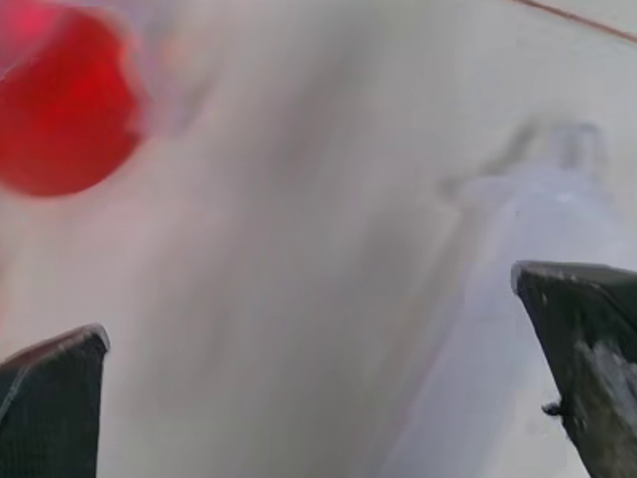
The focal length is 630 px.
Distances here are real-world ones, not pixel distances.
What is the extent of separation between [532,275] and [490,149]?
16.7 cm

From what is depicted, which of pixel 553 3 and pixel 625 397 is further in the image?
pixel 553 3

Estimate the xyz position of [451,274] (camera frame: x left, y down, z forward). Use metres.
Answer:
(-0.048, 0.013, 0.237)

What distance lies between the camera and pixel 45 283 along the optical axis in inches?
9.37

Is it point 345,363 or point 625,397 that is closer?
point 625,397

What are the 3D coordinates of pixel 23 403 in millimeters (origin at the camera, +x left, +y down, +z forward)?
(34, 19, 69)

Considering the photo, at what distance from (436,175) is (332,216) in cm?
4.4

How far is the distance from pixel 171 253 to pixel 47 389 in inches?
6.68

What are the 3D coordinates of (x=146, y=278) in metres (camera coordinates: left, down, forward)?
(0.067, 0.016, 0.240)

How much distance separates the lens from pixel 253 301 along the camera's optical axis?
0.235 meters

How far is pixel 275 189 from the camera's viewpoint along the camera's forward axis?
25.2cm

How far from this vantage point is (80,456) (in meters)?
0.083

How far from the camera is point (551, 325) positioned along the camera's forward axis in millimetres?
93

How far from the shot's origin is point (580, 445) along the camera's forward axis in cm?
8.7

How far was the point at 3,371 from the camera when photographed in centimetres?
7.2

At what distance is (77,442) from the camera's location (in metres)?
0.083

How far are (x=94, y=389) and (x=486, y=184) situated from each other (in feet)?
0.624

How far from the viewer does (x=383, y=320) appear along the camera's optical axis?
23.1 cm

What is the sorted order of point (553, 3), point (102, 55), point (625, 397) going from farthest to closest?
point (553, 3) > point (102, 55) > point (625, 397)

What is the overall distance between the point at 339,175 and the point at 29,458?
19.8 centimetres

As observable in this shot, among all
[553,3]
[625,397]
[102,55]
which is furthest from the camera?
[553,3]

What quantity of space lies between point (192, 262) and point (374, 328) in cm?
7.4

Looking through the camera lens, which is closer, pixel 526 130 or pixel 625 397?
pixel 625 397
